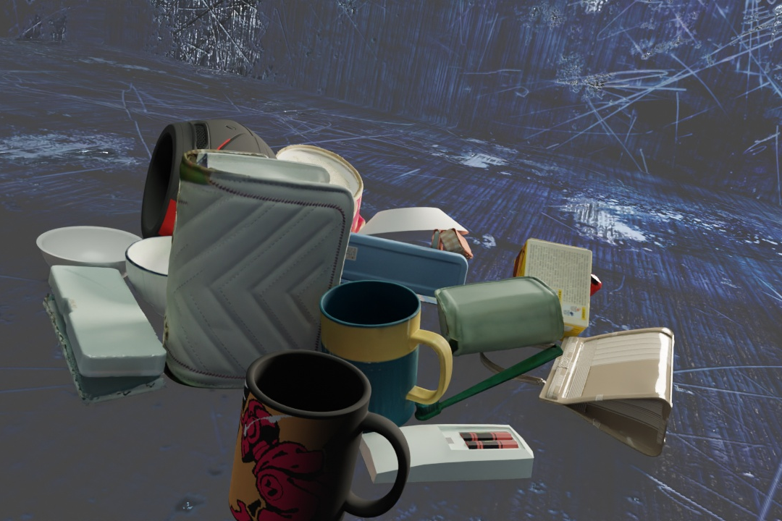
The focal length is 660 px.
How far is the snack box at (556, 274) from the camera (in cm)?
82.2
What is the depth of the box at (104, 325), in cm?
60.2
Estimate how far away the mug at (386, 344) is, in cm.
55.6
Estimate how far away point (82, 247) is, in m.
0.707
